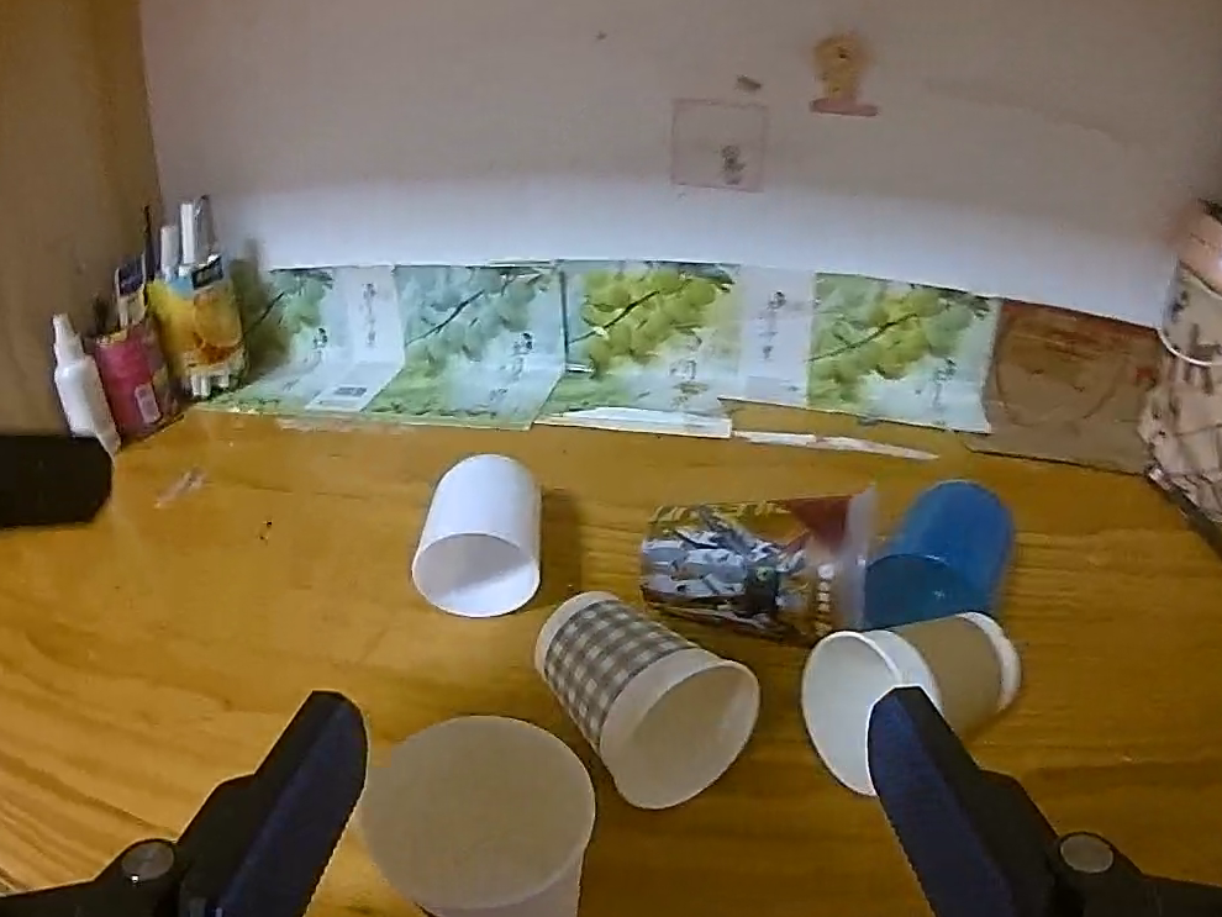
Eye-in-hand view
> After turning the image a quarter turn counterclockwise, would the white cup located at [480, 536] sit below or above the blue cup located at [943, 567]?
below
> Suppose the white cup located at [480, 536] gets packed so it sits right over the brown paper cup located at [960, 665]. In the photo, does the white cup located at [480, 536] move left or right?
right
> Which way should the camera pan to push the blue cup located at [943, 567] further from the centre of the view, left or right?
left
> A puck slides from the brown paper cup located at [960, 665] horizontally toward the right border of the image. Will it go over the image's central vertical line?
no
